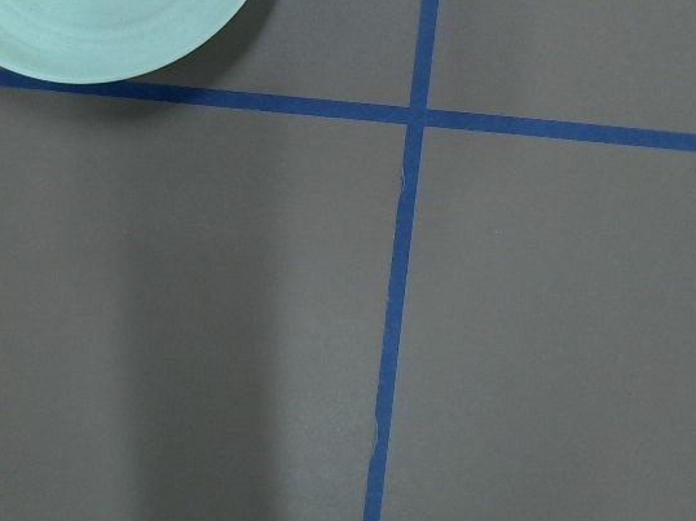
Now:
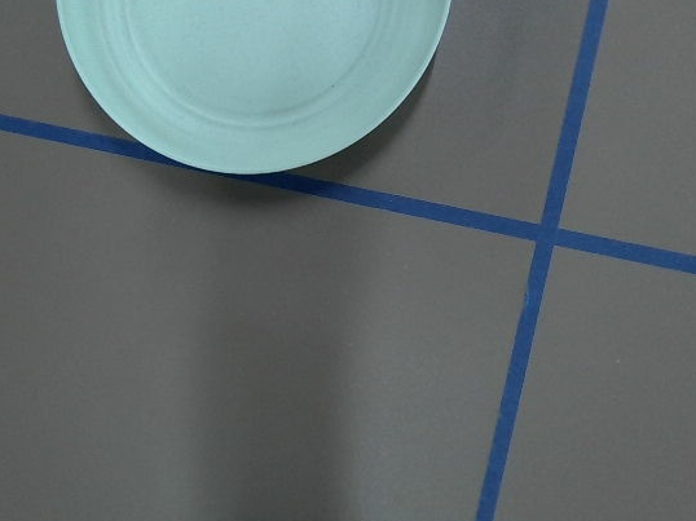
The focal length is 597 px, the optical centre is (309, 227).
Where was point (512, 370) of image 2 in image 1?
[397, 254]
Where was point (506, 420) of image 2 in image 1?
[396, 303]
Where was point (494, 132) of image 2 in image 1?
[355, 20]
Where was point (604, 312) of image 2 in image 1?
[478, 186]
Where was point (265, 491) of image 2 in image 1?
[172, 404]
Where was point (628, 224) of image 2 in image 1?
[492, 97]
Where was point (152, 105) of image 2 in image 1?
[3, 26]
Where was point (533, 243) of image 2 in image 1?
[405, 126]
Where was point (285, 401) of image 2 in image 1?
[180, 313]
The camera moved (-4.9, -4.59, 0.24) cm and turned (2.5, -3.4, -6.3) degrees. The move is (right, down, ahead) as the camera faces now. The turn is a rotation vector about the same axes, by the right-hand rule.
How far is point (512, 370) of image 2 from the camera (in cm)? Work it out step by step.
In image 1: (397, 254)
Lens distortion: small
Without the rotation = (397, 254) rotated by (-2.5, 3.4, 6.3) degrees = (429, 292)
Shift in x = 429 - 512 = -83 px
Pixels from centre = 429 - 309 = 120 px
Depth = (focal length * move right - pixels from centre * move ahead) / shift = (597 * (-4.9) - 120 * 0.24) / (-83) = (-2925.3 - 28.8) / (-83) = -2954.1 / (-83) = 35.6 cm
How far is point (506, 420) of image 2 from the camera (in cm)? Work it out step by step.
In image 1: (396, 303)
Lens distortion: small
Without the rotation = (396, 303) rotated by (-2.5, 3.4, 6.3) degrees = (423, 342)
Shift in x = 423 - 506 = -83 px
Pixels from centre = 423 - 309 = 114 px
Depth = (focal length * move right - pixels from centre * move ahead) / shift = (597 * (-4.9) - 114 * 0.24) / (-83) = (-2925.3 - 27.36) / (-83) = -2952.66 / (-83) = 35.6 cm
